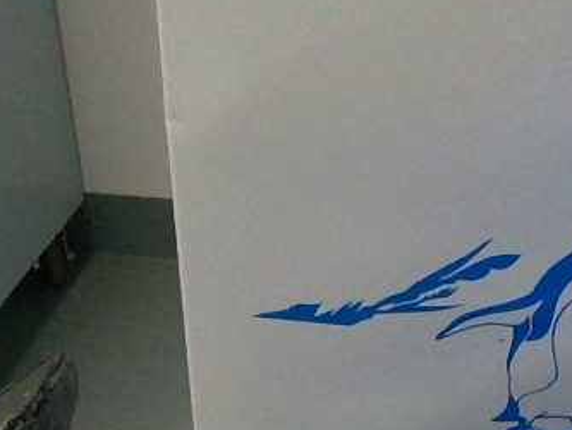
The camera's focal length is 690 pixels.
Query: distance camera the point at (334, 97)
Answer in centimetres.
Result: 26.0 centimetres
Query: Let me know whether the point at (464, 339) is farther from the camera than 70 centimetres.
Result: No
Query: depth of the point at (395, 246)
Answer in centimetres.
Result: 28.8 centimetres
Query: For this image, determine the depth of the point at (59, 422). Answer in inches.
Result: 3.6 inches
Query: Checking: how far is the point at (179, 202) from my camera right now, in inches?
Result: 11.6 inches
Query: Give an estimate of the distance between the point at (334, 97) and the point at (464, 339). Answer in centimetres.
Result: 12.6 centimetres
